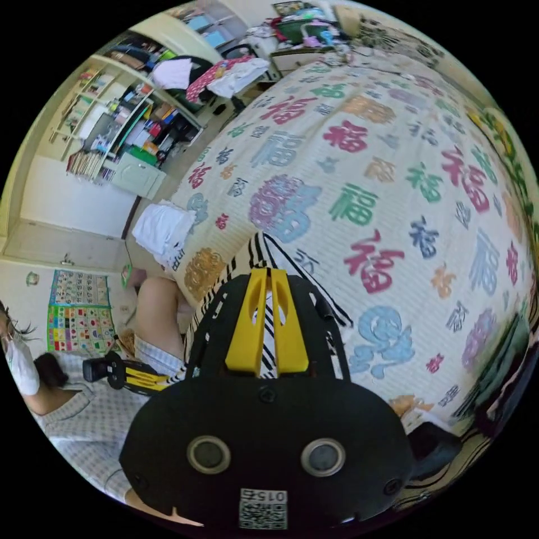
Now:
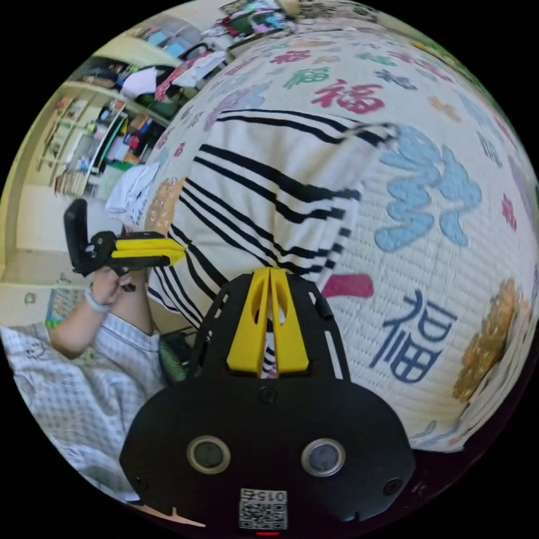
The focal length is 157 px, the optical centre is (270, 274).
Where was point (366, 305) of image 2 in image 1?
hidden
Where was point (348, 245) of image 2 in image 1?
hidden
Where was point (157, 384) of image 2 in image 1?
hidden
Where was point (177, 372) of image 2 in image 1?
hidden
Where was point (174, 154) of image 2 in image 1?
[215, 220]
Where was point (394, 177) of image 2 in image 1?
[362, 345]
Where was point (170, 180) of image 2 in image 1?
[214, 254]
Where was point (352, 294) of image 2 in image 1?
hidden
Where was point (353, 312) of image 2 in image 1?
hidden
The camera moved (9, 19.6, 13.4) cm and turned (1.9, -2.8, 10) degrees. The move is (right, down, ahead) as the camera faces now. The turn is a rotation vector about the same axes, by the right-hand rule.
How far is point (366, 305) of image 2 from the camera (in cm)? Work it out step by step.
In image 1: hidden, so can't triangulate
Estimated depth ≈ 11.6 cm
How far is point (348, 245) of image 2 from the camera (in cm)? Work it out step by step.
In image 1: hidden, so can't triangulate
Estimated depth ≈ 12.5 cm
